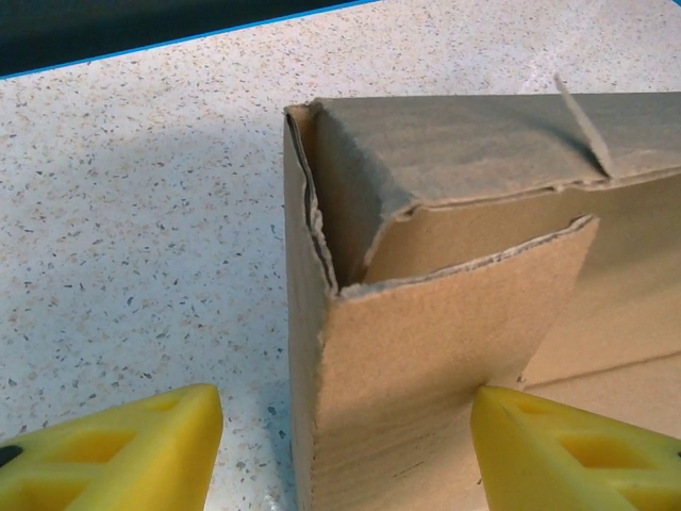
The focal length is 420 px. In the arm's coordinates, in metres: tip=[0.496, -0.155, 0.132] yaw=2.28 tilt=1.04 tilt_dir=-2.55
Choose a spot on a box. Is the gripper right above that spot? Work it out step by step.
Box: at (426, 350)
Going straight down, the gripper lands at: (346, 407)
Offset right in the picture ≈ 0.008 m
Offset up in the picture ≈ 0.005 m
Picture right, in the arm's axes = (cos(yaw), sin(yaw)) = (cos(2.28), sin(2.28)) = (-0.651, 0.759)
Picture up, in the arm's axes = (-sin(yaw), cos(yaw)) = (-0.759, -0.651)
Move = offset right × picture right + offset up × picture up = 0.008 × (-0.651, 0.759) + 0.005 × (-0.759, -0.651) = (-0.009, 0.003) m
Goal = tip + move = (0.496, -0.155) + (-0.009, 0.003) = (0.487, -0.152) m
Distance to move = √((-0.009)² + 0.003²) = 0.009 m
Lined up (within 0.02 m)? 0.009 < 0.02, so yes
